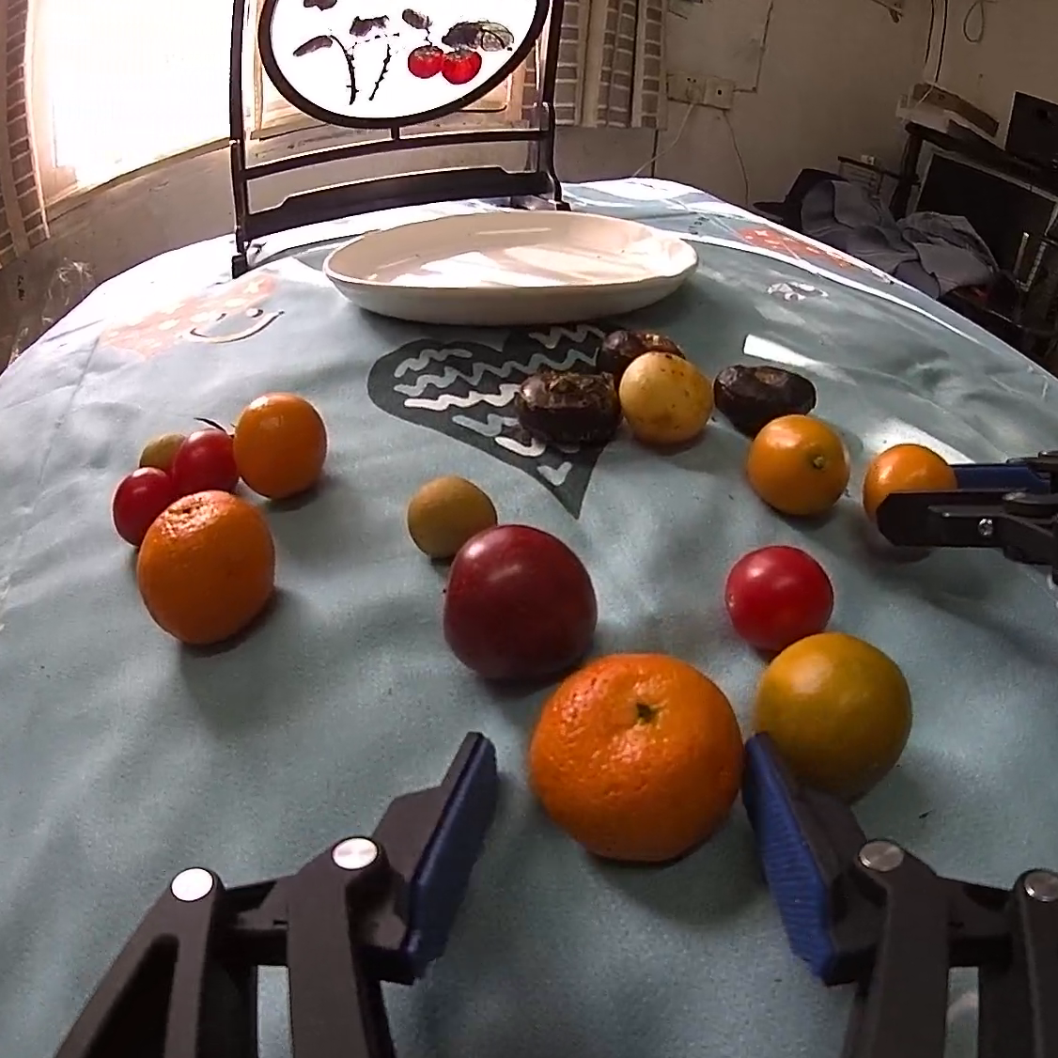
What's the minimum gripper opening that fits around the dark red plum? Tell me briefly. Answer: The dark red plum: about 37 millimetres.
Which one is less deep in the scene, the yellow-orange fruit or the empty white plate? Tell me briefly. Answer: The yellow-orange fruit.
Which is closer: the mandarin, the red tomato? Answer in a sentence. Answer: I'd say the mandarin.
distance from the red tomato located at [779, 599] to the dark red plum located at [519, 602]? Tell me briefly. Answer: About 68 millimetres, straight-line.
